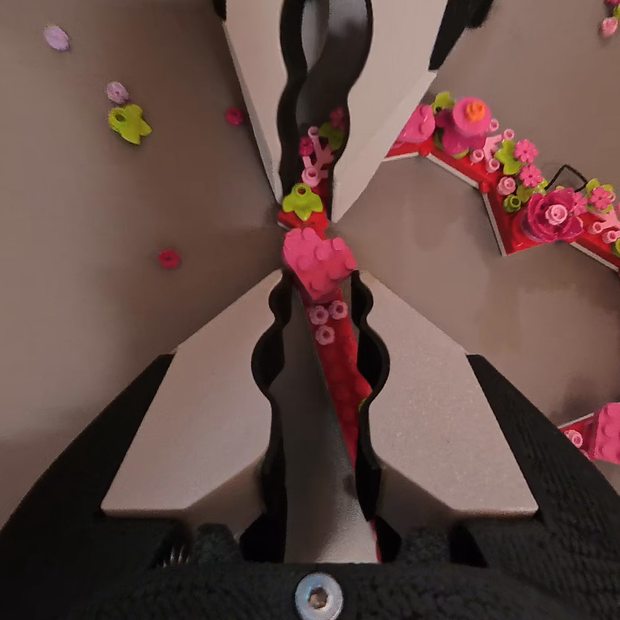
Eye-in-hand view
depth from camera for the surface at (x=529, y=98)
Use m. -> 0.197 m
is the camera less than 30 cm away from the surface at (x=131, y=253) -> yes
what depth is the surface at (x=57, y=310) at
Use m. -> 0.160 m
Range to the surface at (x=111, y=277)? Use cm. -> 16.4 cm
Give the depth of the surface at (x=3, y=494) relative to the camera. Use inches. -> 5.9 in
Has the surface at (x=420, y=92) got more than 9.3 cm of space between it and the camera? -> yes
